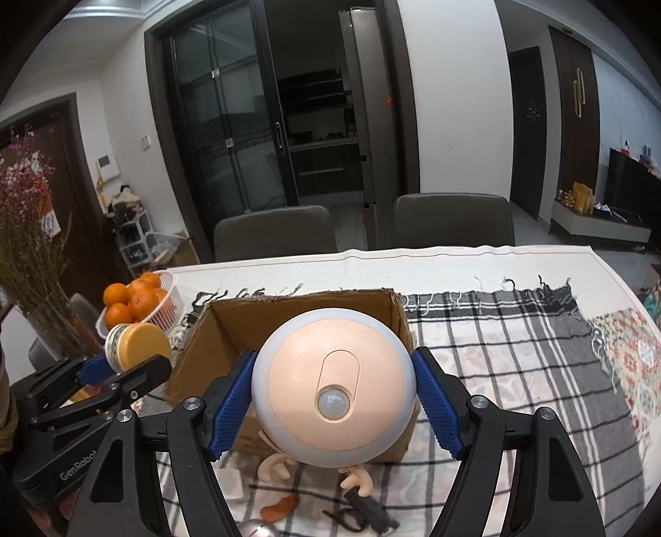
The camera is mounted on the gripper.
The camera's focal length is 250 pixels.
Query: Going by depth from the camera, is the point at 305,414 the nearer one relative to the point at 302,193?
Result: Yes
Query: Would you say the point at 313,243 is behind the point at 372,385, depth-wise, from the camera's view?
Result: Yes
Query: Can you tell me whether the point at 142,183 or the point at 378,337 is closer to the camera?
Result: The point at 378,337
Query: How far is the point at 115,269 from me, looking through this camera? I need it in centimeters.
Result: 141.3 centimetres
Query: Measure the straight-line distance from the point at 378,337 to the point at 313,243. I need it in centimeters.
Result: 58.4 centimetres
